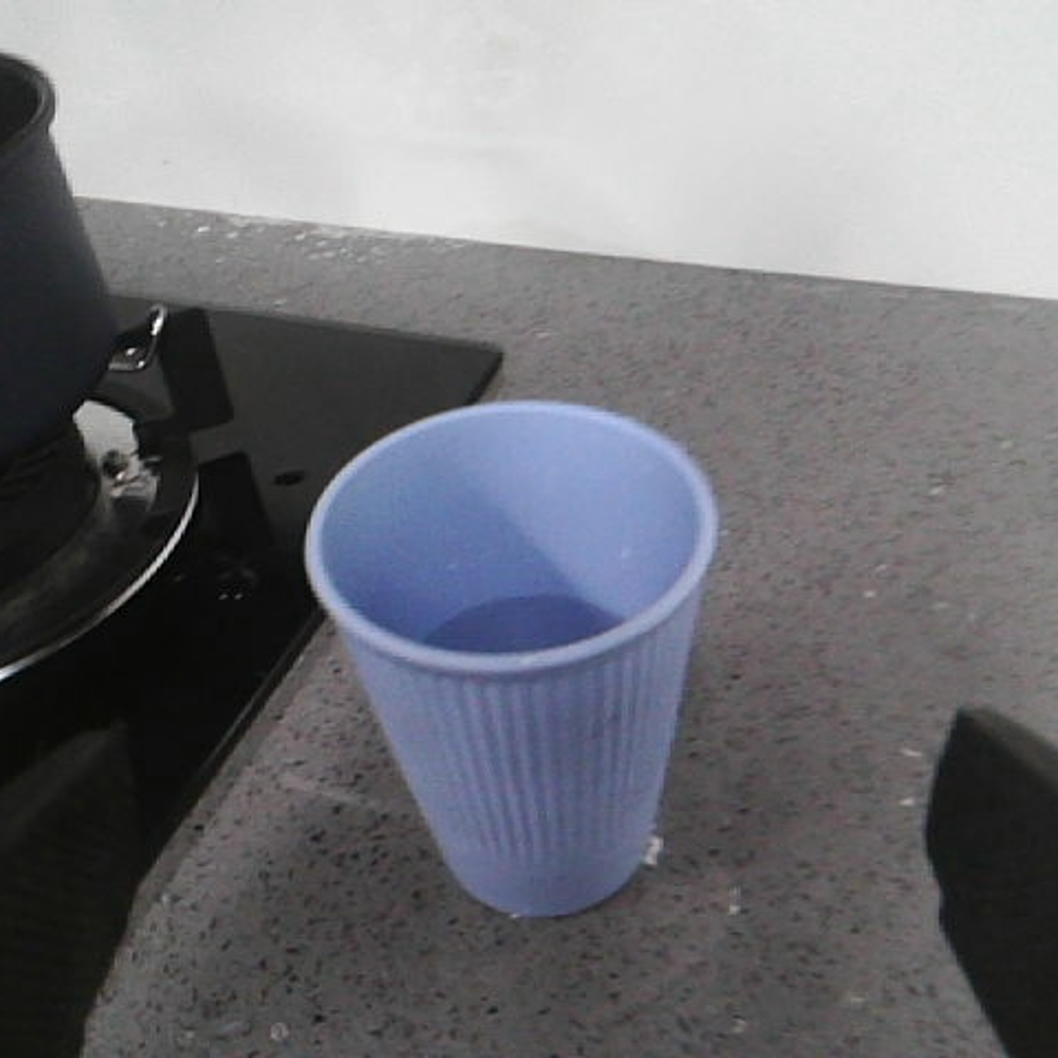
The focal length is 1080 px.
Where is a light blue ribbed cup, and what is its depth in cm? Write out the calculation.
Pixel: (512, 552)
Edge pixels: (443, 857), (540, 402)
Span in pixels = √((540 − 443)² + (857 − 402)²) = 465 px
Real span ≈ 11.3 cm
Distance = focal length × real span ÷ span in pixels = 1080 × 11.3 ÷ 465 = 26.2 cm
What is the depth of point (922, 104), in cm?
43.5
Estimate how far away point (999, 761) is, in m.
0.102
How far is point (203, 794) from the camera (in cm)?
29.9
